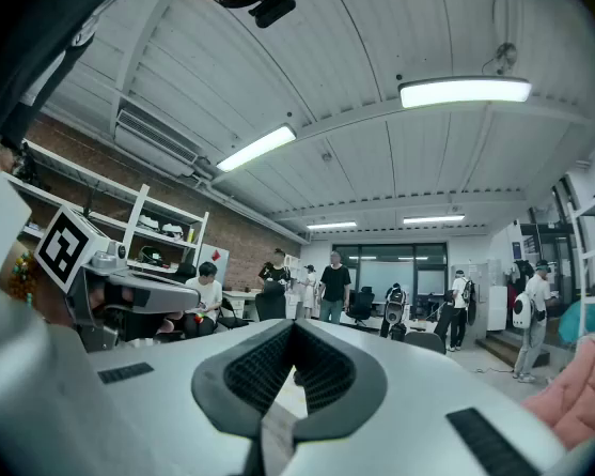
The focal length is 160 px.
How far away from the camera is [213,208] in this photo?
3.221 meters

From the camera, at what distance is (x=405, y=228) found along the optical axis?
416.7 centimetres

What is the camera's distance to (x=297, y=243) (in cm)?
585.2

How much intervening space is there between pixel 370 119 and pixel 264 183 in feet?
7.552

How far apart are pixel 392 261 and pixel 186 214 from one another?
5.253m

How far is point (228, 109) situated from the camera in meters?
1.564

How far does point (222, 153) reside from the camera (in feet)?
7.673

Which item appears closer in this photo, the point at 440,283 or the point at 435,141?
the point at 435,141

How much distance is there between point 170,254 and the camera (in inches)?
94.99

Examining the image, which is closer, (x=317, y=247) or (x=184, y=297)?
(x=184, y=297)

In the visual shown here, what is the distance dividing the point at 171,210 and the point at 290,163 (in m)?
1.964

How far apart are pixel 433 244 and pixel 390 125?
13.534 feet

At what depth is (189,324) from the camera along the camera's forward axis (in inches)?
56.06

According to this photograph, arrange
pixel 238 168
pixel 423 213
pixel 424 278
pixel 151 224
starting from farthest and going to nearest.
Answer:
1. pixel 424 278
2. pixel 423 213
3. pixel 238 168
4. pixel 151 224

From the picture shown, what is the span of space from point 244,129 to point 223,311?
9.472 feet

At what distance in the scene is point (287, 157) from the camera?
2335 millimetres

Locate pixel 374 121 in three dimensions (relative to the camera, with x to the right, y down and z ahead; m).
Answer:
(0.724, -1.102, 1.249)

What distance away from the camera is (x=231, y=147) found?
2199 millimetres

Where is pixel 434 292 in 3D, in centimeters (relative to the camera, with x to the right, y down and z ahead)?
(382.1, 151.3, 358.1)

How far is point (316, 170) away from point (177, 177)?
2.484 metres

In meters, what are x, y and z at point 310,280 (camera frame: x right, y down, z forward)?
(0.361, 1.205, 4.443)

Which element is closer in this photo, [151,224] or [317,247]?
[151,224]

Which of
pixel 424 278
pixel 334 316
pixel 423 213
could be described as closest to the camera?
pixel 334 316
